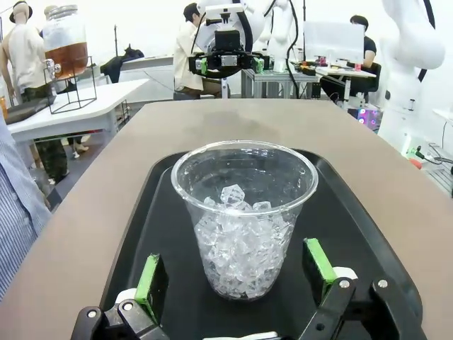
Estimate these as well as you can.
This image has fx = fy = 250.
How far should the jaws open to grab the iced cup seen at column 244, row 212?
Options: 14 cm | 8 cm | 5 cm

8 cm

